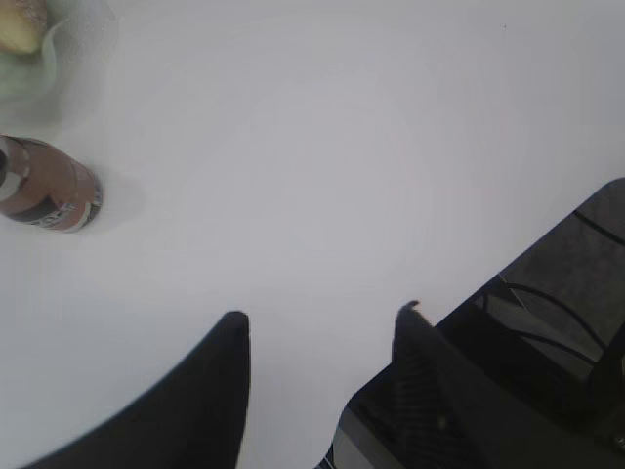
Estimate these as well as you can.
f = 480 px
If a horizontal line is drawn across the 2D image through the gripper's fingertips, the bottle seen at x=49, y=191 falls above it.
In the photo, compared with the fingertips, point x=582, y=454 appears lower.
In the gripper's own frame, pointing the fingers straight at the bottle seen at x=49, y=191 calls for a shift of 18 cm to the left and 3 cm down.
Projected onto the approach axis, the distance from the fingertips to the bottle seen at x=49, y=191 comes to 21 cm.
